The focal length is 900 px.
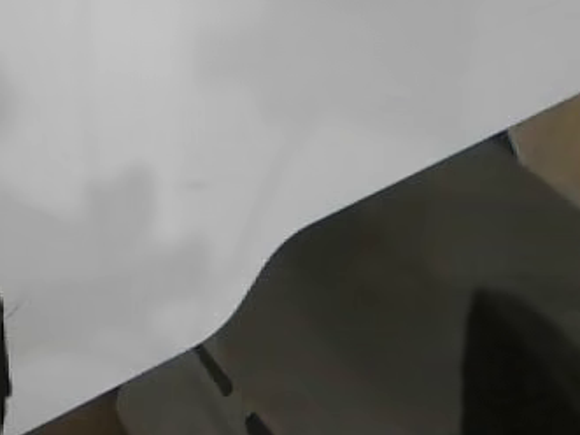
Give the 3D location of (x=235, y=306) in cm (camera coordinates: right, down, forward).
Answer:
(-2.2, 3.6, 36.9)

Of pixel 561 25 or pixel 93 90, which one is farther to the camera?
pixel 561 25

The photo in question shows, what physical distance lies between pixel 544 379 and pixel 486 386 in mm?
19

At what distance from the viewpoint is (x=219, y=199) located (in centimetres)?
36.1

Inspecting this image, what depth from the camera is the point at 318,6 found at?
1.187 feet

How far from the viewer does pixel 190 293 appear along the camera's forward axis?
0.362m

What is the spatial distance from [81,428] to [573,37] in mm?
1039

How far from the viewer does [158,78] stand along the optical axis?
34.7 centimetres

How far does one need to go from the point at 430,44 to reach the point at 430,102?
0.079ft

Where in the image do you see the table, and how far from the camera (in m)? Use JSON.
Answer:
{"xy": [106, 14], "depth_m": 0.338}

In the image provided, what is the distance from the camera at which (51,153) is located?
0.339 meters

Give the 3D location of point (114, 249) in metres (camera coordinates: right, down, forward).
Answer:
(-0.068, 0.013, 0.351)

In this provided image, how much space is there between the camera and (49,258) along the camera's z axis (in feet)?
1.130

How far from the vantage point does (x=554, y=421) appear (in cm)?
9.9

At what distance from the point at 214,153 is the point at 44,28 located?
81mm

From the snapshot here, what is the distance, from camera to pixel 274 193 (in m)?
0.367
